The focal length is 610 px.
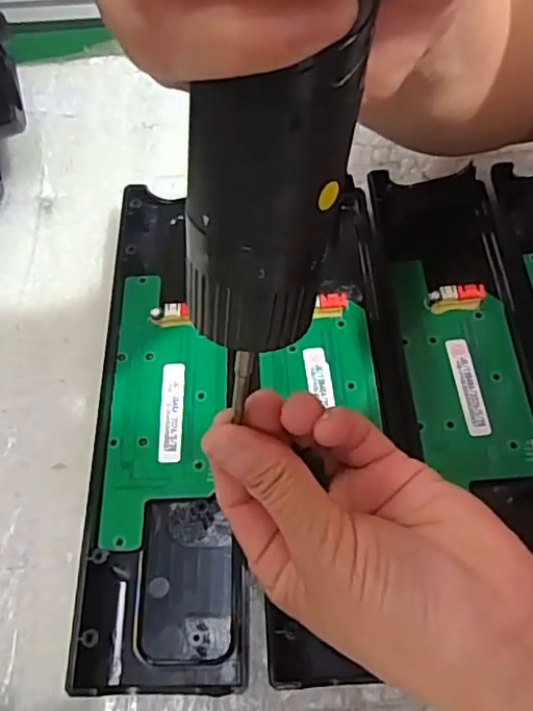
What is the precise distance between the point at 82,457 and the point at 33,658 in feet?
0.28

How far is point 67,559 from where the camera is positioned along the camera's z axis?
0.884 feet

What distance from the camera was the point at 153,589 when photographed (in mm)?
261

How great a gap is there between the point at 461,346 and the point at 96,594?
20.2 cm

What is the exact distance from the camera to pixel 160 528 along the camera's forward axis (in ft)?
0.90

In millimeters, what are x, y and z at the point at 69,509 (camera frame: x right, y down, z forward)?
(-91, 71, 279)

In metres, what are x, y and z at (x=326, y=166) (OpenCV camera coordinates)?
(0.012, -0.038, 0.124)

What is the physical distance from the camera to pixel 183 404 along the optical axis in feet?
0.95

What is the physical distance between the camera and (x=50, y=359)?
12.41 inches

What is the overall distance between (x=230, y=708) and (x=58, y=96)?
36.8 centimetres

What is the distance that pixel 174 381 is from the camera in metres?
0.30

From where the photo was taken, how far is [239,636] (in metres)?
0.25

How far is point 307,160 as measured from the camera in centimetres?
12.1

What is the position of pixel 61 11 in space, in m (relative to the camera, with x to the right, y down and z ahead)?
(-0.152, -0.252, 0.449)

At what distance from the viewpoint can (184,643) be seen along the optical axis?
0.25 m

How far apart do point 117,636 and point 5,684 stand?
0.160 feet
